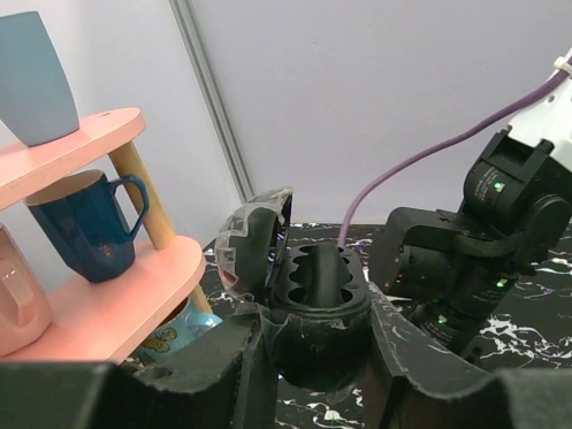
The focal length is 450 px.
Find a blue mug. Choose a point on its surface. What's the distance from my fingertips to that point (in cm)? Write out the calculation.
Where the fingertips would meet: at (319, 293), depth: about 14.9 cm
Blue mug: at (78, 214), depth: about 45.9 cm
Forward = object depth - fingertip depth = 45.9 - 14.9 = 31.0 cm
Right of the fingertips: about -25.2 cm
Down from the fingertips: about -4.1 cm
Straight-line distance = sqrt(forward^2 + right^2 + down^2) = sqrt(31.0^2 + (-25.2)^2 + (-4.1)^2) = 40.2 cm
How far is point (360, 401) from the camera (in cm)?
52.5
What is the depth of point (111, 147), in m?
0.39
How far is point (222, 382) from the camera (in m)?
0.07
